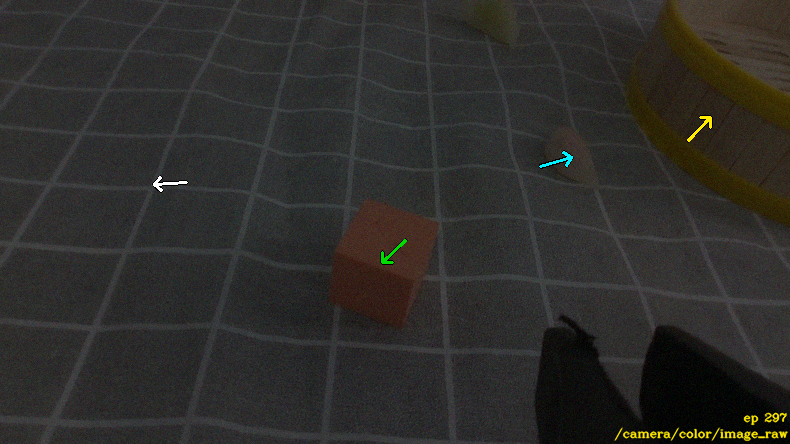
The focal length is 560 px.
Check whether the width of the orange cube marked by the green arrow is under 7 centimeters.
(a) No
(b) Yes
b
